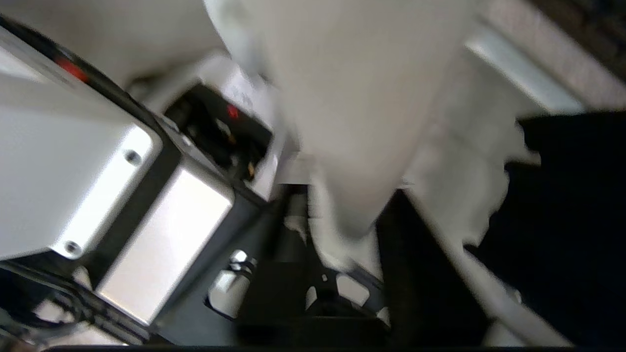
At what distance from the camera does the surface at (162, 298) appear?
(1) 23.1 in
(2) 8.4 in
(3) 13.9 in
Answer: 3
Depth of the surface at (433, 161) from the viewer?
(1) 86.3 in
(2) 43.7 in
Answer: 2
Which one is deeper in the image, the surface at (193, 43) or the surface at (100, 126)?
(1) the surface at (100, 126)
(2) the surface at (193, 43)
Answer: 2
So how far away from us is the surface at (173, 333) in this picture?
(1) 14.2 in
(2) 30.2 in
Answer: 1
